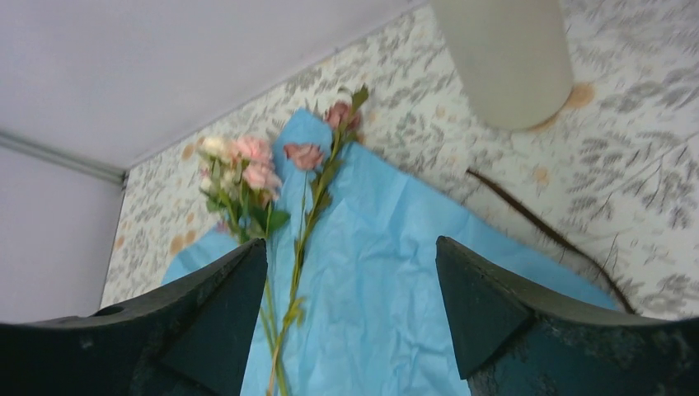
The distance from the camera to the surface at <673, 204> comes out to 282 mm.
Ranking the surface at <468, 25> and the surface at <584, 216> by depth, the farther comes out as the surface at <584, 216>.
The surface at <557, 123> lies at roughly 351 mm from the camera.
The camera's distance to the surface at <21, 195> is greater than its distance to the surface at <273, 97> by 114 mm.
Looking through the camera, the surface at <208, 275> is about 99 mm away.
